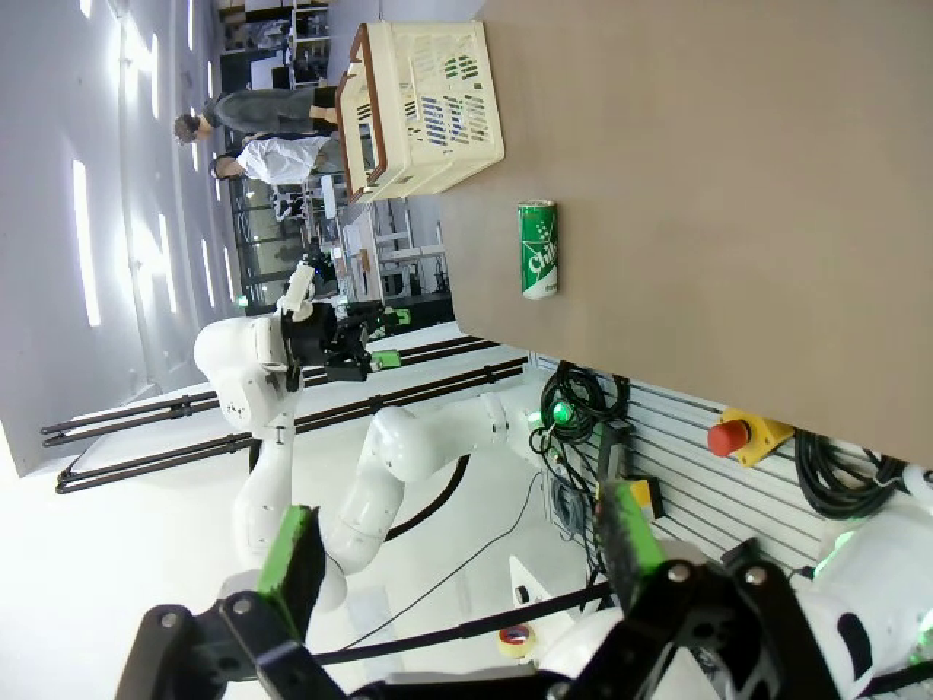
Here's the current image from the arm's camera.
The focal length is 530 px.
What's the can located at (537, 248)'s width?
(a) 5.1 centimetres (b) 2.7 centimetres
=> (a)
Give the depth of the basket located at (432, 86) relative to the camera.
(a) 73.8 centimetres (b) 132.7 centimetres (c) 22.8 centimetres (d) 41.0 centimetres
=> (a)
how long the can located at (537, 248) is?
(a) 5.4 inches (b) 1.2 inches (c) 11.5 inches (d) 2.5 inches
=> (a)
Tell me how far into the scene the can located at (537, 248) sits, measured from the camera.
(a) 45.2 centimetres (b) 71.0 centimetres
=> (b)
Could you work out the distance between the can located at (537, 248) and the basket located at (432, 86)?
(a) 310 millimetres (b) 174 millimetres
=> (a)
